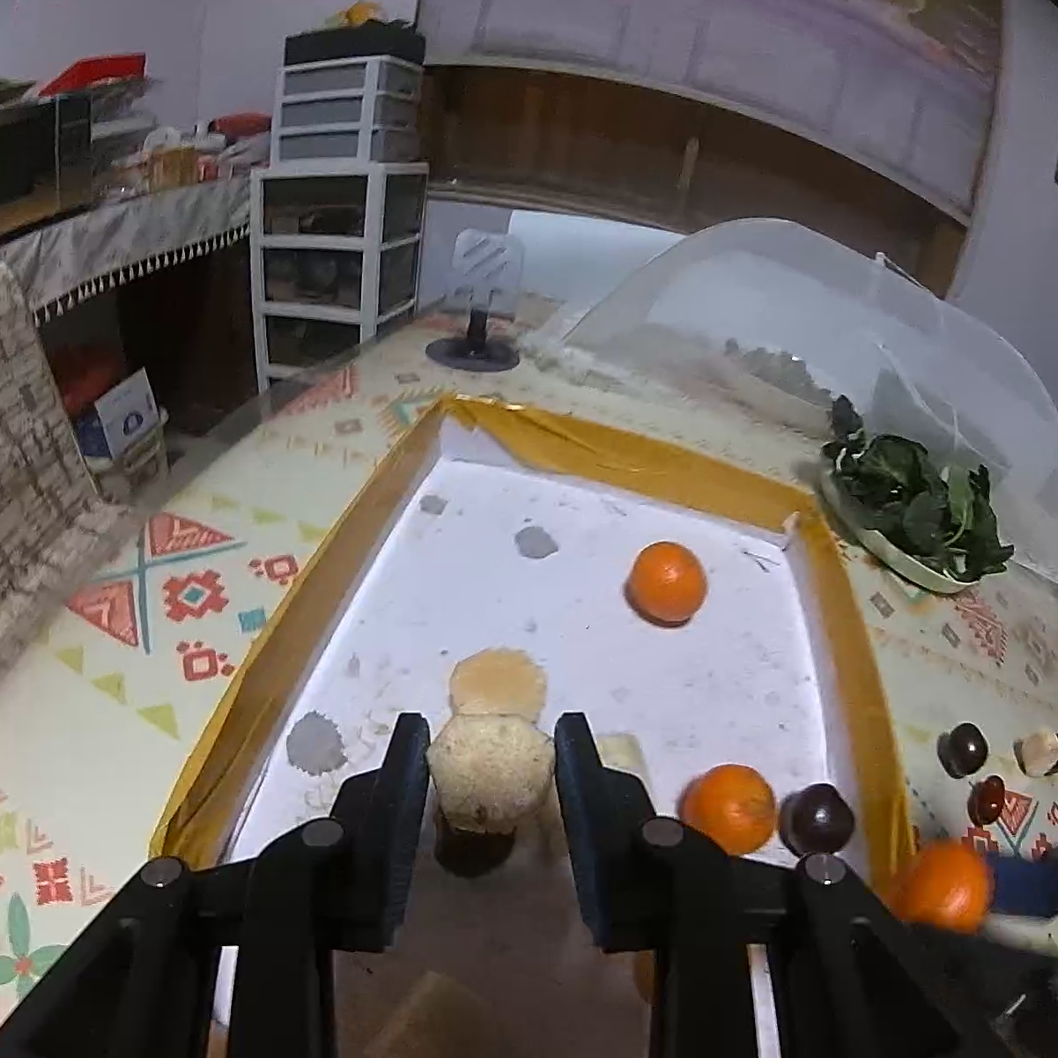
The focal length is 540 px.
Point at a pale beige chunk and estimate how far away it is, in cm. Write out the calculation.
Pixel: (499, 681)
Endpoints: (451, 677), (545, 688)
Size in pixels = √((545 - 451)² + (688 - 677)²) = 95 px
Real size ≈ 3.3 cm
Distance from the camera = focal length × real size / size in pixels = 540 × 3.3 / 95 = 18.8 cm
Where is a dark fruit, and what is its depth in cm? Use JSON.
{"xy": [817, 820], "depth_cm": 16.0}
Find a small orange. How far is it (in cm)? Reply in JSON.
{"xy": [729, 804], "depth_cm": 15.5}
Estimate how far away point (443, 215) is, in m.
1.27
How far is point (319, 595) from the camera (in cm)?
19.8
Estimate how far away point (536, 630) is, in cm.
23.4
